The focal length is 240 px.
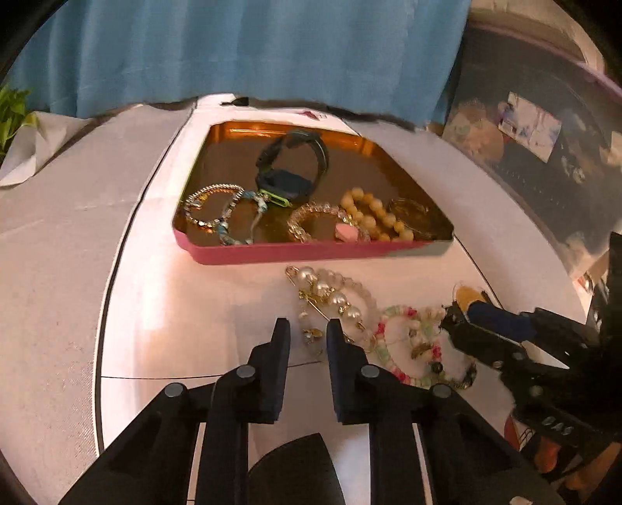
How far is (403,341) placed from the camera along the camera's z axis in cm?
13.8

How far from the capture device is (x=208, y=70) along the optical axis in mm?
355

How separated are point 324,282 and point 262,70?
17.66 inches

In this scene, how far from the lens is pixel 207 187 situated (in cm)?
20.1

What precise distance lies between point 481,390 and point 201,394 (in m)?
0.173

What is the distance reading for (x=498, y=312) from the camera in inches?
4.87

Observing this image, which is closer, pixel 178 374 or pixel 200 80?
pixel 178 374

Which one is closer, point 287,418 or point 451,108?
point 287,418

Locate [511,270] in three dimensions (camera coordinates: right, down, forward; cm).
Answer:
(25.2, 0.9, 22.0)

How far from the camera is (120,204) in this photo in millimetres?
173

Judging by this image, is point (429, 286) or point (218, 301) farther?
point (429, 286)

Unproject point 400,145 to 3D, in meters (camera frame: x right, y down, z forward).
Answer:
(0.188, -0.242, 0.421)

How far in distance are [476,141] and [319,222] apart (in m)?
0.595

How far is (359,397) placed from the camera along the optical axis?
0.223ft

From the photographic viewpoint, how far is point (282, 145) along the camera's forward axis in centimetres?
18.0

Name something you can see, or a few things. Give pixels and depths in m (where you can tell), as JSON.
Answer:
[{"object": "silver chain bracelet", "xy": [212, 206]}, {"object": "white worktop", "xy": [194, 303], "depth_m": 0.130}, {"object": "pink charm", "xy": [347, 232], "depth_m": 0.187}, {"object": "dark watch", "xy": [292, 167]}, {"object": "shallow pink tray", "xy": [311, 251], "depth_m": 0.160}, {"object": "pink-and-green bead bracelet", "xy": [408, 342]}]

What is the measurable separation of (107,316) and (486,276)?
0.328m

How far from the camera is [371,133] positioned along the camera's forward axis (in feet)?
1.406
